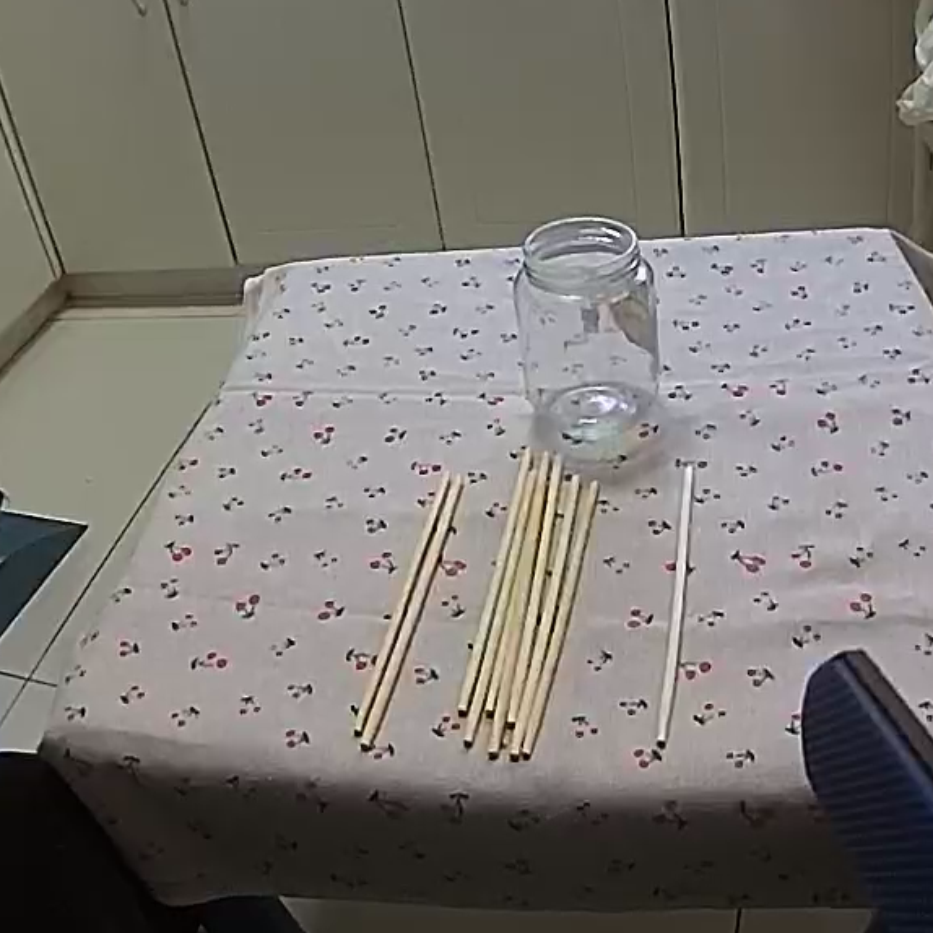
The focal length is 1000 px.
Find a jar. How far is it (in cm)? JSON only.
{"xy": [582, 291], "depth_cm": 54.5}
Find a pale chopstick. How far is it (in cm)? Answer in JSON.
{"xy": [447, 496], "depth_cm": 57.8}
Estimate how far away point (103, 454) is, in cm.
144.3
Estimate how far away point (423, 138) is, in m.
1.46
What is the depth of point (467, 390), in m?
0.67
